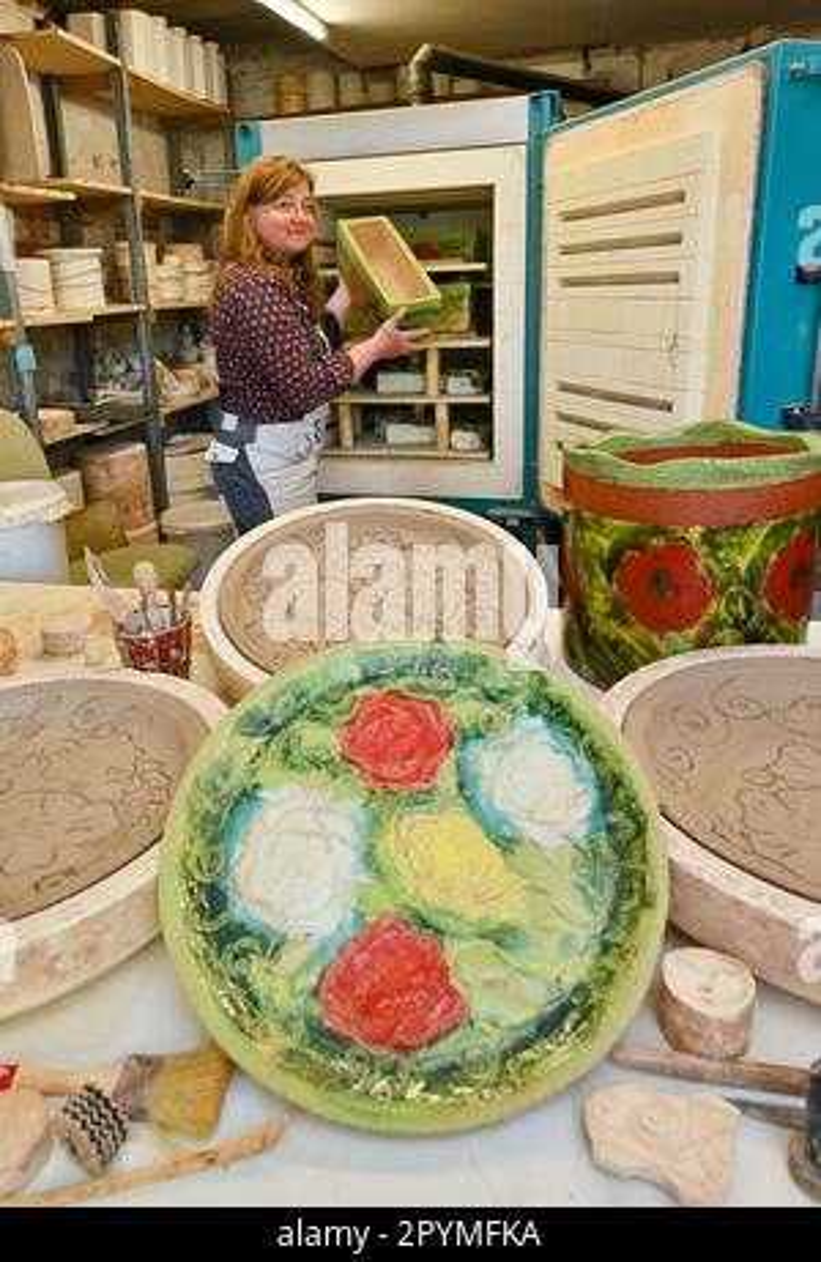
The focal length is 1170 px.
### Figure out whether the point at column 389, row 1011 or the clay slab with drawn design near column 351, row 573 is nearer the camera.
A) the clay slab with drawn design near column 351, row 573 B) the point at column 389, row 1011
B

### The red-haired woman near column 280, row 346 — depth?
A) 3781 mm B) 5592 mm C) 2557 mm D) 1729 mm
C

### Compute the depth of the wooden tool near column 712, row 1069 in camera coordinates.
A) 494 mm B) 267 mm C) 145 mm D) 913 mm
D

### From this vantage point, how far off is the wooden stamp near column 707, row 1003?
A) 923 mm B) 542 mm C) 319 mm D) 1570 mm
A

